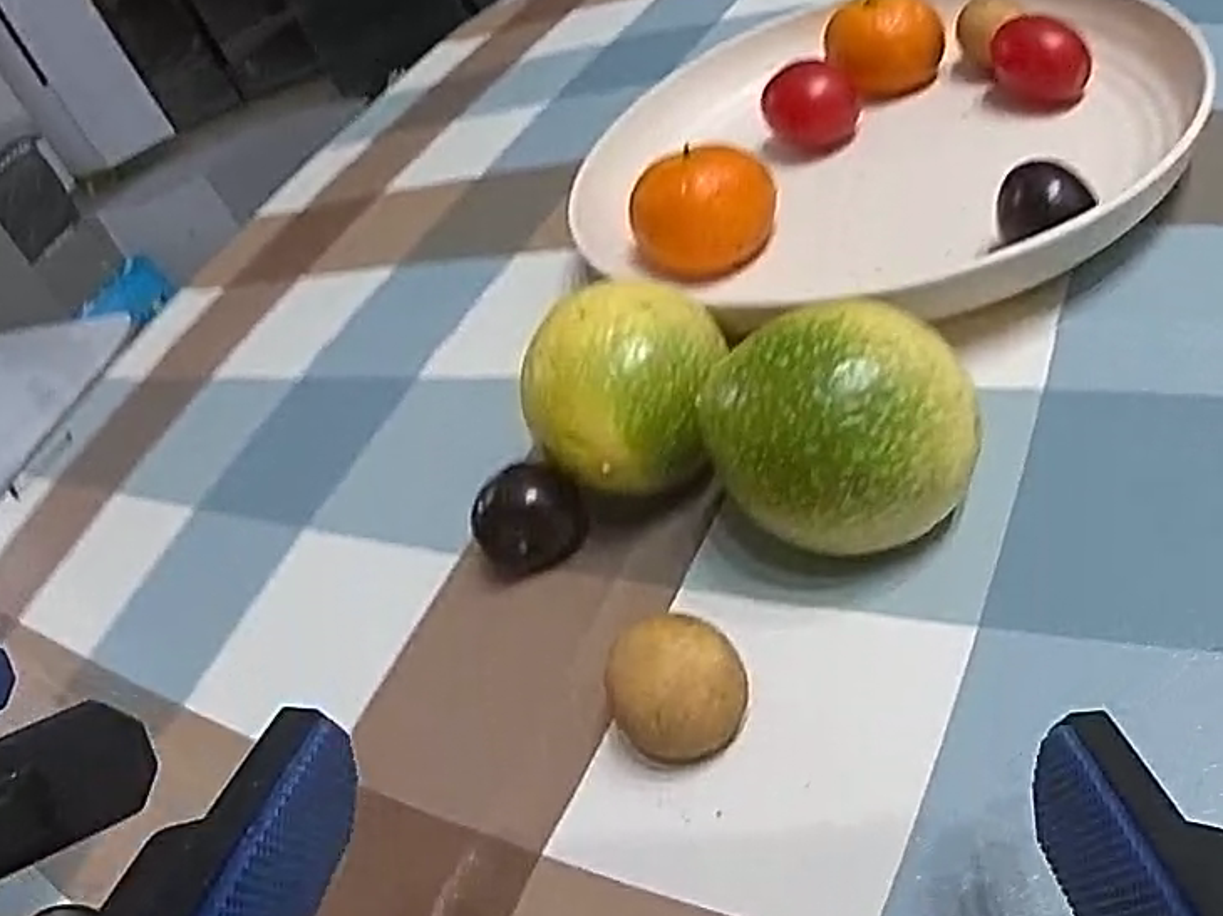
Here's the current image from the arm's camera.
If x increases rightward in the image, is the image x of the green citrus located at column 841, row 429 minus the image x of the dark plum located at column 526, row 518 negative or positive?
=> Positive
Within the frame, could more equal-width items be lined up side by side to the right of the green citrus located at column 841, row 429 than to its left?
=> No
